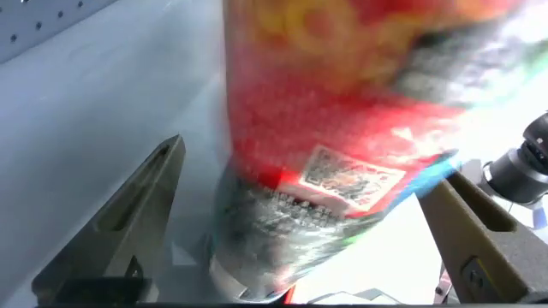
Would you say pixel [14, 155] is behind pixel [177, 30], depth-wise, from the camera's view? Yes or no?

No.

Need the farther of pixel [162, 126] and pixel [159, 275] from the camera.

Pixel [162, 126].

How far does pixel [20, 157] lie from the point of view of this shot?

Approximately 0.197 m.

